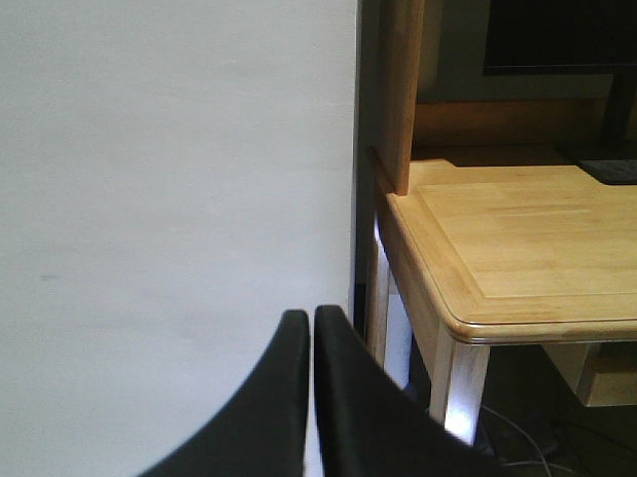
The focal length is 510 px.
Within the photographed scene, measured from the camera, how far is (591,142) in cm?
92.3

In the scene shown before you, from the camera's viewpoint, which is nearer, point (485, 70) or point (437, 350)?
point (437, 350)

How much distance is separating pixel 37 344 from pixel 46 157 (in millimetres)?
318

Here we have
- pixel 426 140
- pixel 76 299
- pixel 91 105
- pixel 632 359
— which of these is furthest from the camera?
pixel 426 140

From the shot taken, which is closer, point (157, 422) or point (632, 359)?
point (632, 359)

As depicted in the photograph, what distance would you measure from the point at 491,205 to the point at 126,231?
0.516m

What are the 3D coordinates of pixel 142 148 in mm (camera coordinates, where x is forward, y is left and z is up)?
(684, 238, 122)

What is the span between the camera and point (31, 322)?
796 mm

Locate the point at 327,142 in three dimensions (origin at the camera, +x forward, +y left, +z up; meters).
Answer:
(0.692, -0.013, 0.131)

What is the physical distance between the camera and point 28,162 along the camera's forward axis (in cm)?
68.2

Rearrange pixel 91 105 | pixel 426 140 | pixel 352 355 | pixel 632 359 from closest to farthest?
pixel 352 355, pixel 632 359, pixel 91 105, pixel 426 140

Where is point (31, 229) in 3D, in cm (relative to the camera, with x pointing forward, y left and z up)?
(72.8, 41.0, 1.3)

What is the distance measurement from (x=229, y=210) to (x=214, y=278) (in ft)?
0.387

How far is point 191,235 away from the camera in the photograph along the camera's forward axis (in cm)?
74.9

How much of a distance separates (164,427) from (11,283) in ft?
1.169

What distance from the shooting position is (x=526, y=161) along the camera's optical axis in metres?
0.858

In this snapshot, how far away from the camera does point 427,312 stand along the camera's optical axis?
1.797 feet

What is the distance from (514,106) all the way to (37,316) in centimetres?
86.5

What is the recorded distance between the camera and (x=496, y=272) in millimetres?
546

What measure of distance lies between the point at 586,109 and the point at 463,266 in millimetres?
551

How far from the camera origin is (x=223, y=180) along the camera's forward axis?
712 millimetres

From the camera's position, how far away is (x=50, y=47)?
61.5cm
